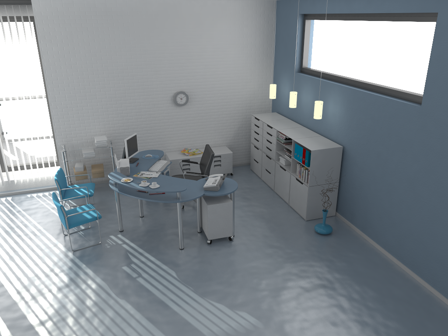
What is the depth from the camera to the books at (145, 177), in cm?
572.9
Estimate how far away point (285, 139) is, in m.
6.49
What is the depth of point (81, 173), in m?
6.84
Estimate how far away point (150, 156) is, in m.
6.48
